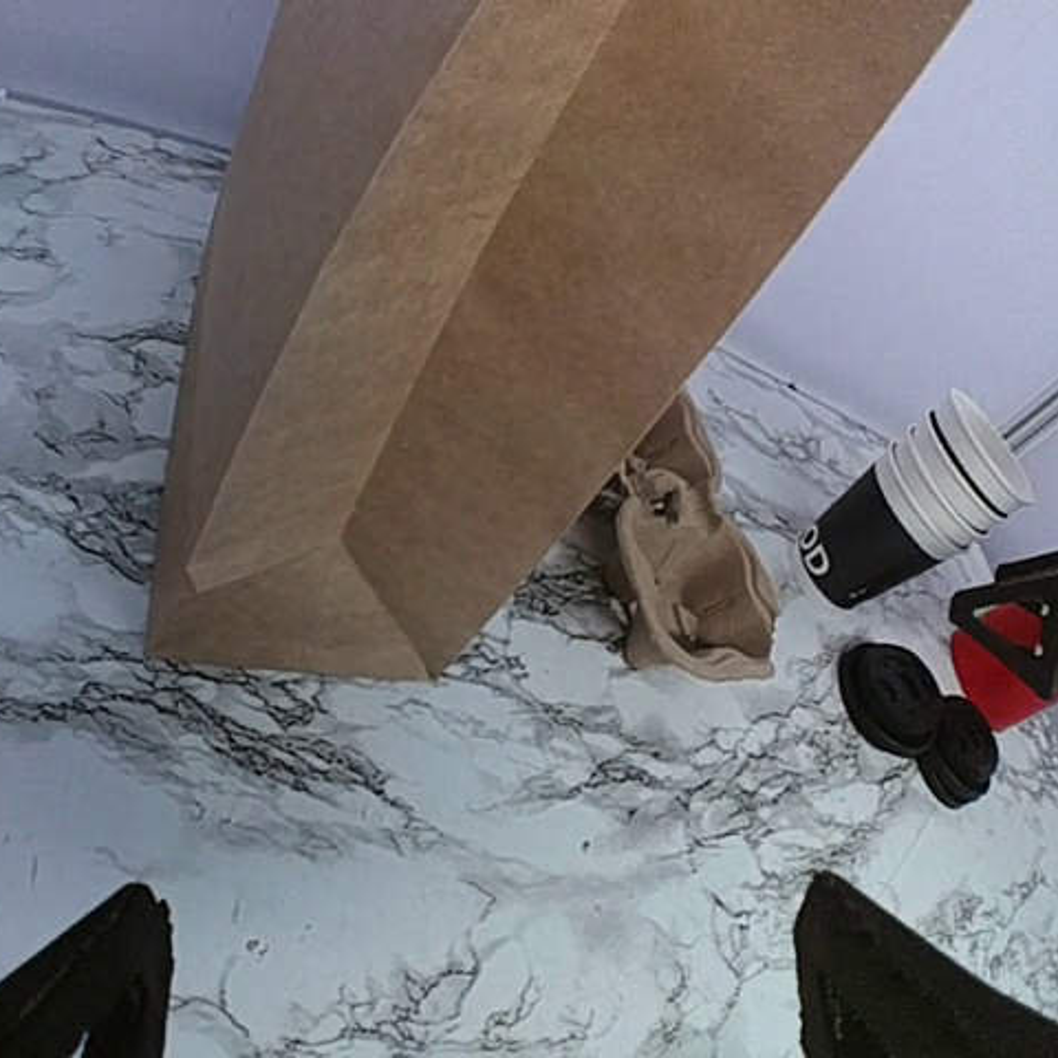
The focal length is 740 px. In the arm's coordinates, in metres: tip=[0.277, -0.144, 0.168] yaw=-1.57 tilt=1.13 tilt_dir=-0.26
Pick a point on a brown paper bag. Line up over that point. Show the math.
Brown paper bag: at (501, 210)
Spot straight below the gripper: (244, 967)
Error right in the picture ~ -0.004 m
Error up in the picture ~ 0.151 m
Picture right, in the arm's axes = (cos(yaw), sin(yaw)) = (cos(-1.57), sin(-1.57)) = (0.001, -1.000)
Picture up, in the arm's axes = (-sin(yaw), cos(yaw)) = (1.000, 0.001)
Move = error right * picture right + error up * picture up = -0.004 * (0.001, -1.000) + 0.151 * (1.000, 0.001) = (0.151, 0.004) m
Goal = tip + move = (0.277, -0.144) + (0.151, 0.004) = (0.428, -0.140) m
Length of the move = sqrt(0.151**2 + 0.004**2) = 0.151 m
Lined up before moving (within 0.02 m)? 0.151 >= 0.02, so no
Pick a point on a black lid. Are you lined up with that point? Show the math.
Black lid: at (889, 688)
Spot straight below the gripper: (244, 967)
Error right in the picture ~ 0.382 m
Error up in the picture ~ 0.167 m
Picture right, in the arm's axes = (cos(yaw), sin(yaw)) = (cos(-1.57), sin(-1.57)) = (0.001, -1.000)
Picture up, in the arm's axes = (-sin(yaw), cos(yaw)) = (1.000, 0.001)
Move = error right * picture right + error up * picture up = 0.382 * (0.001, -1.000) + 0.167 * (1.000, 0.001) = (0.167, -0.382) m
Goal = tip + move = (0.277, -0.144) + (0.167, -0.382) = (0.444, -0.526) m
Length of the move = sqrt(0.167**2 + (-0.382)**2) = 0.417 m
Lined up (within 0.02 m)? 0.417 >= 0.02, so no
